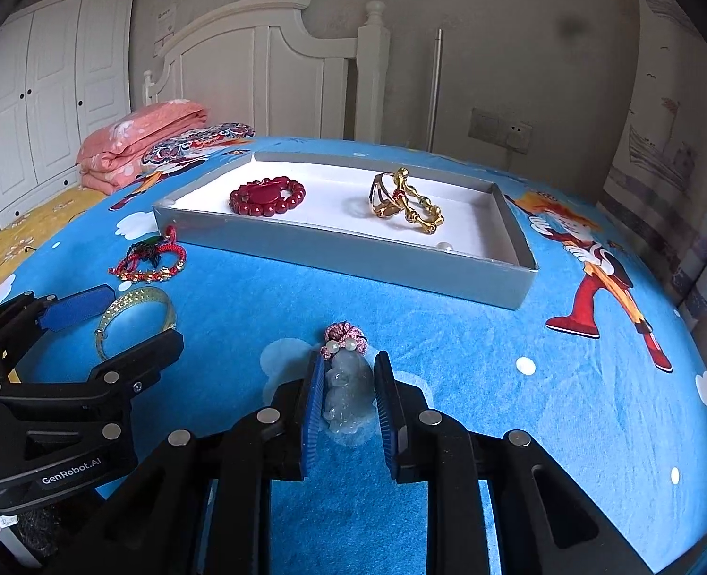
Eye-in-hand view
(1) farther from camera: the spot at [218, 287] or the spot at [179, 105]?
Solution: The spot at [179, 105].
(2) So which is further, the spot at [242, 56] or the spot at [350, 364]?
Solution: The spot at [242, 56].
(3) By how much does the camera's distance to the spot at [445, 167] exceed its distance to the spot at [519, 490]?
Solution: Roughly 373 mm.
